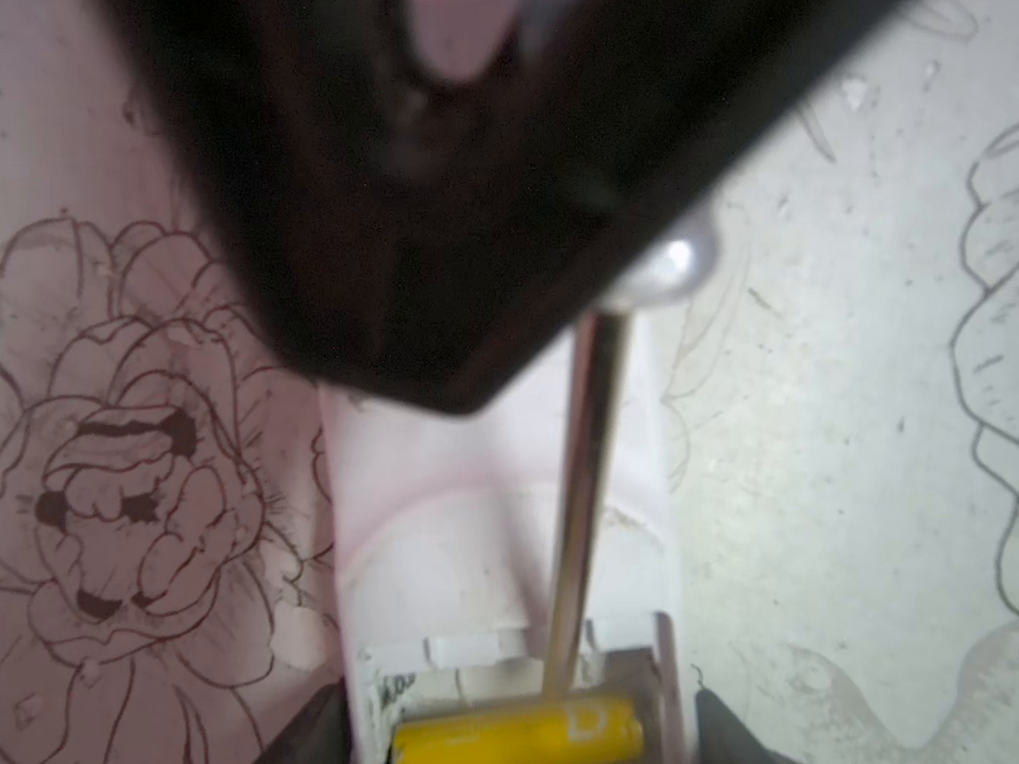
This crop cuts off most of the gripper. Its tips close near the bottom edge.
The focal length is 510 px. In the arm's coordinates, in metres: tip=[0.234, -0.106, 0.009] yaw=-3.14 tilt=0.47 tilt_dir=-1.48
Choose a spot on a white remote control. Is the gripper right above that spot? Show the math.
White remote control: at (506, 535)
Where the gripper would land: (508, 724)
Offset right in the picture ≈ 0.000 m
Offset up in the picture ≈ 0.036 m
Picture right, in the arm's axes = (cos(yaw), sin(yaw)) = (cos(-3.14), sin(-3.14)) = (-1.000, -0.002)
Picture up, in the arm's axes = (-sin(yaw), cos(yaw)) = (0.002, -1.000)
Move = offset right · picture right + offset up · picture up = 0.000 · (-1.000, -0.002) + 0.036 · (0.002, -1.000) = (0.000, -0.036) m
Target = tip + move = (0.234, -0.106) + (0.000, -0.036) = (0.234, -0.142) m
Distance to move = √(0.000² + (-0.036)²) = 0.036 m
Lined up (within 0.02 m)? 0.036 ≥ 0.02, so no
